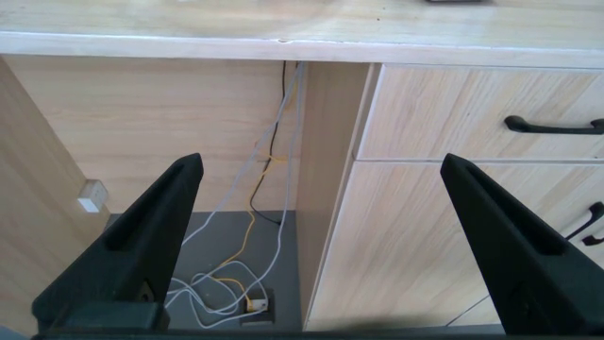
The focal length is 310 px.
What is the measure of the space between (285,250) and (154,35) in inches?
41.30

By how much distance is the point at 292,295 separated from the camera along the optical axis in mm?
1120

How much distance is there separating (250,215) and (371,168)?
984 mm

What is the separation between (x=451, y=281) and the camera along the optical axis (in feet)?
2.334

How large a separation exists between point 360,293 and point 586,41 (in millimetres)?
605

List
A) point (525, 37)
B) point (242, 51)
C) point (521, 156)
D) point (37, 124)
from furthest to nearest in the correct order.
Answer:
point (37, 124), point (521, 156), point (525, 37), point (242, 51)

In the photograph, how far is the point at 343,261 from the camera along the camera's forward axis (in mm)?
587

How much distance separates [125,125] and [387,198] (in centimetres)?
86.2

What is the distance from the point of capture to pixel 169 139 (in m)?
1.006

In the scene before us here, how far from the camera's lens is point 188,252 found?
1201 millimetres

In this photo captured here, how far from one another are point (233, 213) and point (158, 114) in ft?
1.727

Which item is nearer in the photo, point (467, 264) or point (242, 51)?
point (242, 51)

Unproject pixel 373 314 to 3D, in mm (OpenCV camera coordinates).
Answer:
(191, 374, 853)

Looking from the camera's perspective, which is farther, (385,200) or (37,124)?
(37,124)

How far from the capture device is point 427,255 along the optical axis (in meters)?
0.595

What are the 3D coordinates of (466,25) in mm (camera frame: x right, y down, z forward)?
(165, -153, 311)

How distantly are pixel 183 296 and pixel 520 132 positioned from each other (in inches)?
44.01

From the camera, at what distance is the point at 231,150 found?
105.4 centimetres

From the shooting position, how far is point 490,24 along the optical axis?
1.045 ft

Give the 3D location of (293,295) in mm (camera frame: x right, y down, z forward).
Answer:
(-34, 423, 1120)

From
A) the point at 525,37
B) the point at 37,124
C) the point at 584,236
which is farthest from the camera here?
the point at 37,124

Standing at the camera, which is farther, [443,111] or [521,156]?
[521,156]

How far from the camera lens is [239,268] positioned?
1.169 meters
